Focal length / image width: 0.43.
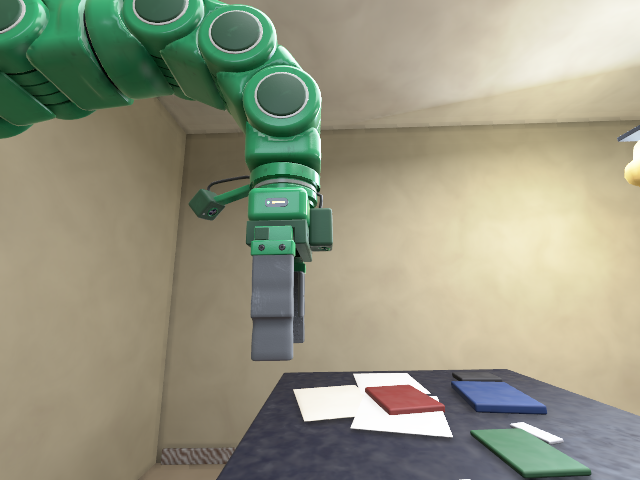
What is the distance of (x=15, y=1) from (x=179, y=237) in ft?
7.90

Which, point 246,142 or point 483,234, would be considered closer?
point 246,142

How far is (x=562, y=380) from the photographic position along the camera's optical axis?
216.9 centimetres

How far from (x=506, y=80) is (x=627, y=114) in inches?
55.68

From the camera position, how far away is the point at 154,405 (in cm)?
210.9

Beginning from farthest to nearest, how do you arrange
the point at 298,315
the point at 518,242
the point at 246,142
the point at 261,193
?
the point at 518,242 > the point at 298,315 > the point at 246,142 > the point at 261,193

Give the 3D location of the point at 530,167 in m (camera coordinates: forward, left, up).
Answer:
(2.555, -1.871, 0.644)

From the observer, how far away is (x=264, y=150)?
0.846 ft

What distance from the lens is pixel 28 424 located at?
48.15 inches

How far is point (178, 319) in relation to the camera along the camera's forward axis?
2332 mm

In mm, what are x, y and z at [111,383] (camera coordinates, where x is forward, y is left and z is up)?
(1696, 1230, -847)

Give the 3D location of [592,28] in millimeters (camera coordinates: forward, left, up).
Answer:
(1738, -1647, 1278)

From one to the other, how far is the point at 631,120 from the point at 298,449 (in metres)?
3.84

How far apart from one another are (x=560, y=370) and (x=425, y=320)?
3.457 feet

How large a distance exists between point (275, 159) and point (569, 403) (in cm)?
138.2

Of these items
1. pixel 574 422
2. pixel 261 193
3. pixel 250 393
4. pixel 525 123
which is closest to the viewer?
pixel 261 193

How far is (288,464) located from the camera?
2.209 ft

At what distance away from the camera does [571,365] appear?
219.1cm

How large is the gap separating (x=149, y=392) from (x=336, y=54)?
8.736 ft

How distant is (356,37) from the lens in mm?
1764

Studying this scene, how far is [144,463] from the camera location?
1.98 m

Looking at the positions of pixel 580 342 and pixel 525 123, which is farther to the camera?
pixel 525 123

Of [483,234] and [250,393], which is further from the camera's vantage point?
[483,234]
